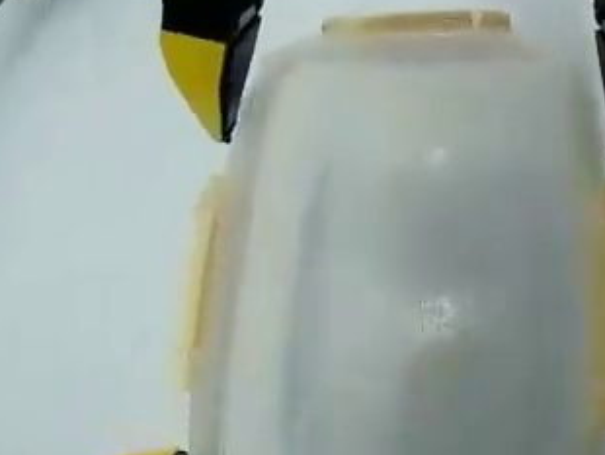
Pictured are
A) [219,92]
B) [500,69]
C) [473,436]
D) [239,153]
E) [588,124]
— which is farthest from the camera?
[239,153]

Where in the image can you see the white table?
(40, 235)

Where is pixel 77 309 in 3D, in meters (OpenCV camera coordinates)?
(-0.149, 0.046, 0.235)

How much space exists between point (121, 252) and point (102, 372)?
0.069m

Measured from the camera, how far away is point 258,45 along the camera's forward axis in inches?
9.69

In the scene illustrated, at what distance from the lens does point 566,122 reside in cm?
16.2

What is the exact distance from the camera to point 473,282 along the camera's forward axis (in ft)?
0.509

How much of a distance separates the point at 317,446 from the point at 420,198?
0.116 meters

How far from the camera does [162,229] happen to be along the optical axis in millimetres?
223

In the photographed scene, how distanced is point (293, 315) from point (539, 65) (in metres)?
0.174

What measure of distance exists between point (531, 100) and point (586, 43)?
5.8 cm

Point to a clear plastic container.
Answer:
[406, 313]

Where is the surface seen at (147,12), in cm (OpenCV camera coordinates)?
(-15.4, -19.2, 32.3)

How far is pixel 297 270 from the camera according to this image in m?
0.185

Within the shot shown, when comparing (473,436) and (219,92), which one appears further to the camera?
(473,436)

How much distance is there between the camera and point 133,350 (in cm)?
20.7

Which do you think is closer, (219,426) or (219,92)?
(219,92)

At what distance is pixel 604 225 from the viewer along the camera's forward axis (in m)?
0.141

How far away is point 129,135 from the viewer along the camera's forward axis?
0.263 meters
